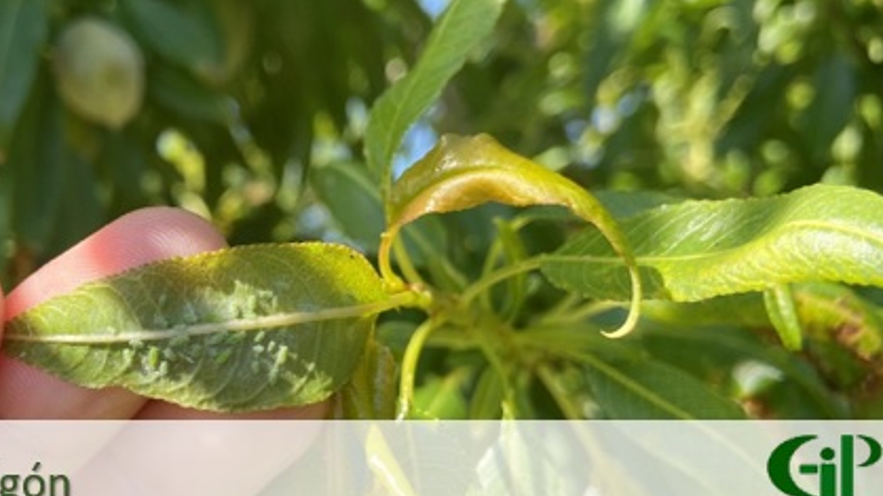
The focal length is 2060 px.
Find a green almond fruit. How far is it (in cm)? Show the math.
Pixel: (100, 72)
Endpoints: (79, 20), (121, 125)
Apparent span = √((121 - 79)² + (125 - 20)²) = 113 px
Real span ≈ 3.3 cm
Distance from the camera = focal length × real span / apparent span = 2060 × 3.3 / 113 = 60.2 cm
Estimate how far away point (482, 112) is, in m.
0.730
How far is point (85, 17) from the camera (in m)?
0.611
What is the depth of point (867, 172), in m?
0.663
